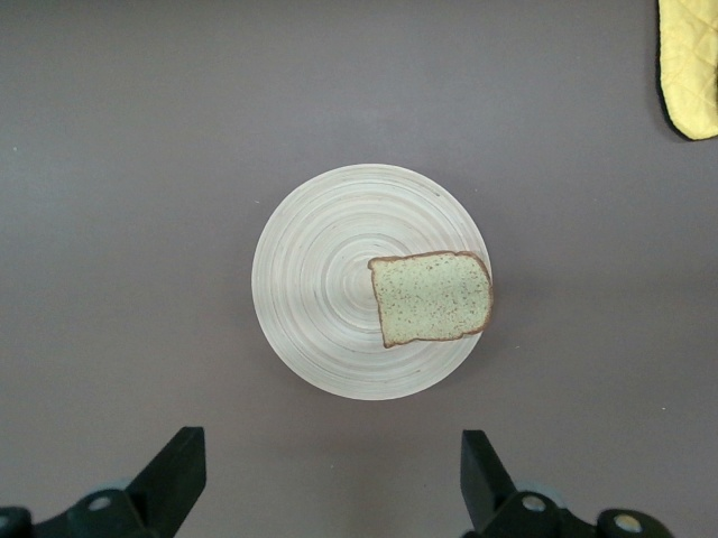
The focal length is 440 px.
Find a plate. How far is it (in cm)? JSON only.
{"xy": [357, 213], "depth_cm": 54.0}
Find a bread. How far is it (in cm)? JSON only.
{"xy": [434, 296], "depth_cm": 52.7}
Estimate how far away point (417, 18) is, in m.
0.516
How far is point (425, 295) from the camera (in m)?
0.530
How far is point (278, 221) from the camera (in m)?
0.534
